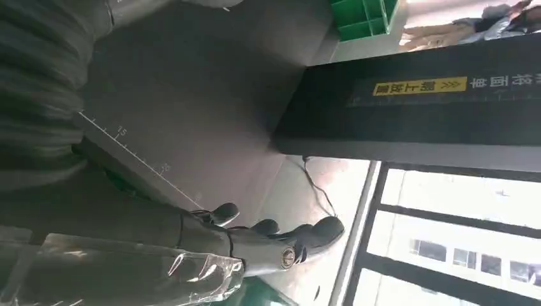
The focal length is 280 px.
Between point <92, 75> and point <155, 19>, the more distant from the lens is point <155, 19>.
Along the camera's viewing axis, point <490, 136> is 23.5 centimeters out.
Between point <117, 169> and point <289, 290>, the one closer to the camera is point <117, 169>.
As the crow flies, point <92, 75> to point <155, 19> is 7.4 centimeters.
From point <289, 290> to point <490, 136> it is 43.0 centimeters.
